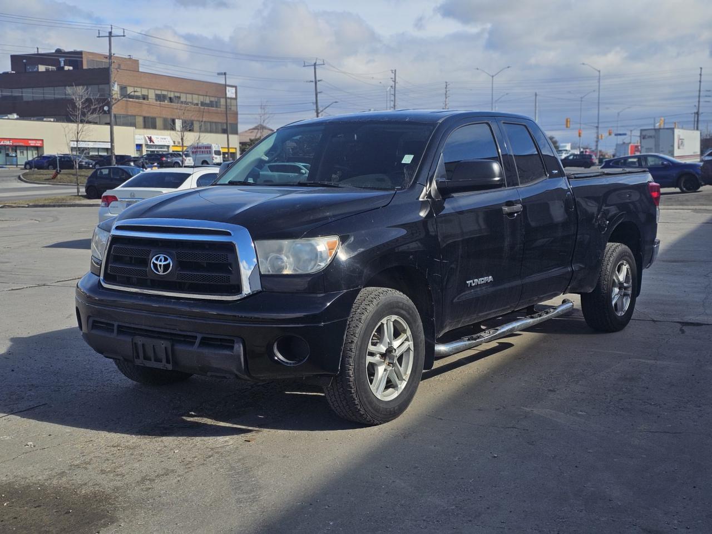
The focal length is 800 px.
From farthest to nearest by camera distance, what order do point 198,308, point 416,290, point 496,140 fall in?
point 496,140, point 416,290, point 198,308

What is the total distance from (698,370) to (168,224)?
13.5 feet

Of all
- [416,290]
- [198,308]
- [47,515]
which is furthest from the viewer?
[416,290]

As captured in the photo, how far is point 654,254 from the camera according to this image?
8.12 meters

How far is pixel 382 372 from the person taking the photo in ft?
15.7

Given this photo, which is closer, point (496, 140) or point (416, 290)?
point (416, 290)

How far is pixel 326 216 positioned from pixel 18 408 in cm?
249

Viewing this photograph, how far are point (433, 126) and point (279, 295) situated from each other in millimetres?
1932

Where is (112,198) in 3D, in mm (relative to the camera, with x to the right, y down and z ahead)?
(-4606, -1300, 15133)

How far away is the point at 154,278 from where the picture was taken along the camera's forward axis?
459 cm

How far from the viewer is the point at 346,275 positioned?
14.7 ft

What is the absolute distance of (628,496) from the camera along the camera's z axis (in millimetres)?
3826

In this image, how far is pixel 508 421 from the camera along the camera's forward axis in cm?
493

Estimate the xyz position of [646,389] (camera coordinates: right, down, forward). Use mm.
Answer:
(2040, 861, 5613)

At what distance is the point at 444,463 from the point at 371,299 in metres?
1.00

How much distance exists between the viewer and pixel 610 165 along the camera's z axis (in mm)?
37031

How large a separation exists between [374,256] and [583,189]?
289 cm

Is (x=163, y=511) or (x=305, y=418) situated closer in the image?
(x=163, y=511)

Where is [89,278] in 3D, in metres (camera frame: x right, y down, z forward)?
(-1.68, 0.08, 5.05)

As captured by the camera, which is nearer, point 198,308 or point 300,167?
point 198,308

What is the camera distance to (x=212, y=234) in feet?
14.6

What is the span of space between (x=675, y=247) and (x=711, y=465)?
11695 mm

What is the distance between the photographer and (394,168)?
5.37m
